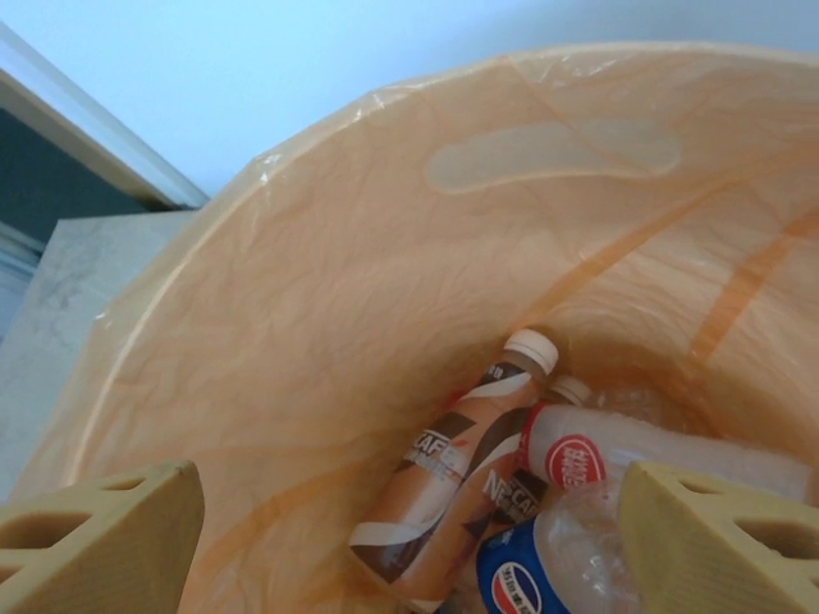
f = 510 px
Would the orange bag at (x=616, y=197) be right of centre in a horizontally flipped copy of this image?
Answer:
no
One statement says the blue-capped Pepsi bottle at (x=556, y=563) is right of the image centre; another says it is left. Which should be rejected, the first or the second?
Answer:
the second
